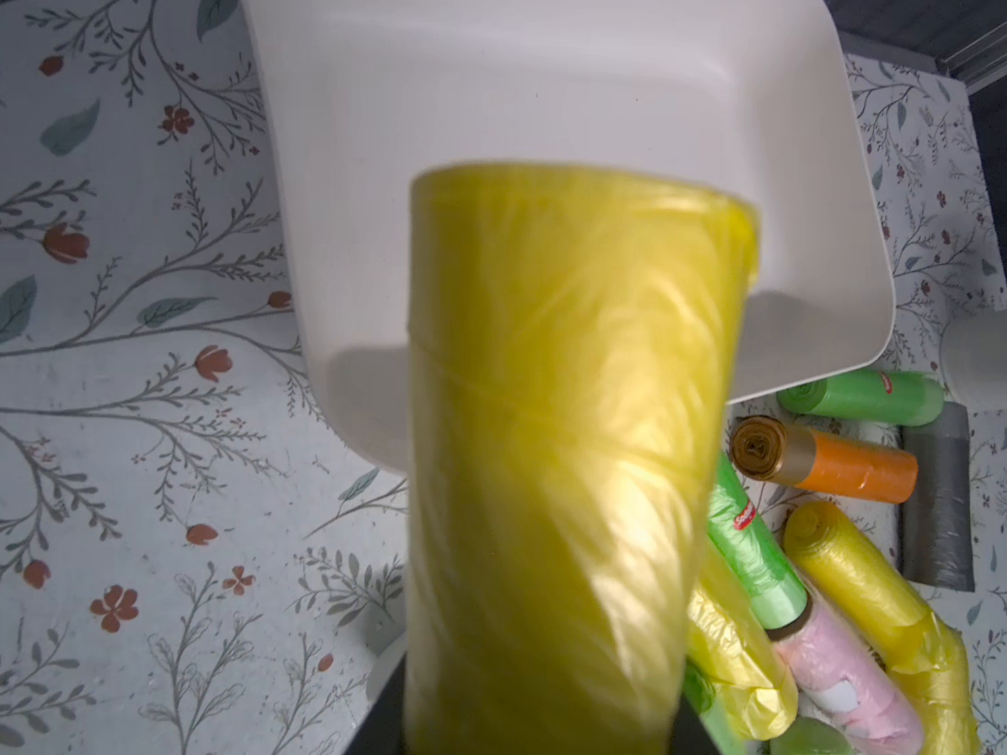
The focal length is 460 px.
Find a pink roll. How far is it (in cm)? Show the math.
Location: (837, 672)
Edges: (822, 709), (876, 664)
Size in pixels = sqrt((876 - 822)^2 + (709 - 664)^2) = 70 px
Real size: about 4.6 cm
Distance = focal length * real size / size in pixels = 460 * 4.6 / 70 = 30.2 cm
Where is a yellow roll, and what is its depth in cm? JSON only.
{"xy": [581, 273], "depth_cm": 4.5}
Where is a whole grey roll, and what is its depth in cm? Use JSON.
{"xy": [937, 509], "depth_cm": 37.1}
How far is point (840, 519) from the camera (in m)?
0.315
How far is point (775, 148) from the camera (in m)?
0.332
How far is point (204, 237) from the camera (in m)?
0.221
